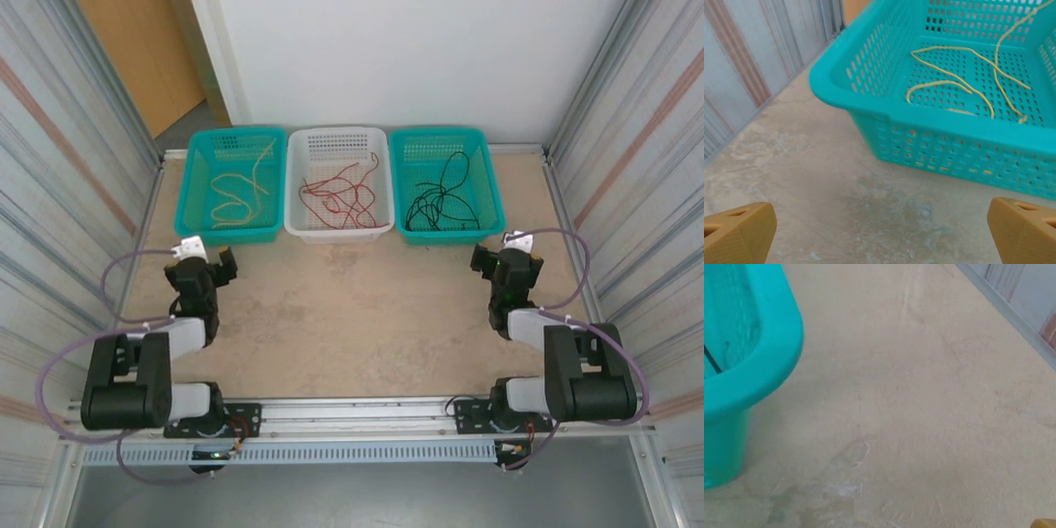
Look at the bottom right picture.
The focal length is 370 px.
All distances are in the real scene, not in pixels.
[INFO] straight-line distance pixel <952, 390> to pixel <814, 348>: 4 inches.
[INFO] straight-line distance pixel <969, 343> to pixel <723, 292>: 7 inches.
[INFO] straight-line distance pixel <900, 285> to pixel <982, 381>: 5 inches.
[INFO] depth at pixel <814, 348>: 10 inches.
[INFO] depth reading for pixel <952, 390>: 10 inches.
[INFO] pixel <903, 409> vs pixel <900, 285> farther: Pixel <900, 285>.
[INFO] depth reading for pixel <969, 343>: 11 inches.
[INFO] pixel <982, 381> observed depth: 10 inches.
